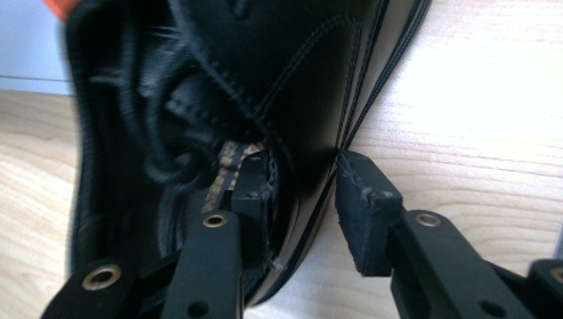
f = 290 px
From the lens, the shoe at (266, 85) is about 59 mm away.
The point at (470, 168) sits 132 mm from the camera.
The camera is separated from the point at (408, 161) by 142 mm.
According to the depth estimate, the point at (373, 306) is 152 mm from the camera.
